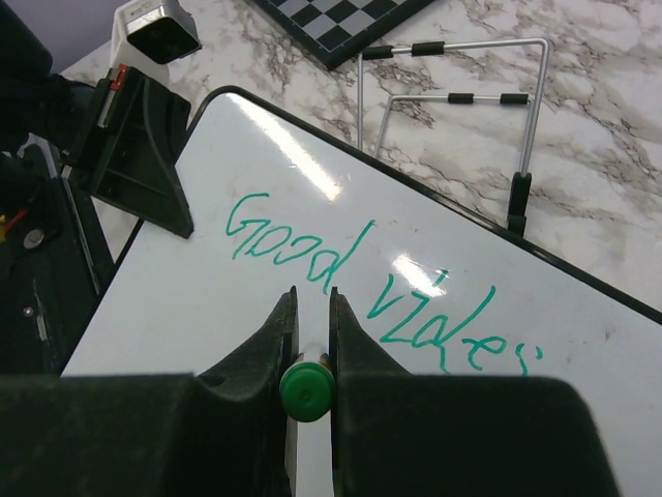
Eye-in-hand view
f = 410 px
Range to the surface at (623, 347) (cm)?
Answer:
20.9 cm
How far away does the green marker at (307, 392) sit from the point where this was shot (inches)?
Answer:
3.0 in
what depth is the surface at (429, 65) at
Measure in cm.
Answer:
47.3 cm
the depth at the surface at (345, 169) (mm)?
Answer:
270 mm
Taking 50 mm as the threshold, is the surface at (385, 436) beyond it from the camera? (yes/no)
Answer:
No
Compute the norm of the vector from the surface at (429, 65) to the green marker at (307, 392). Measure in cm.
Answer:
48.1 cm
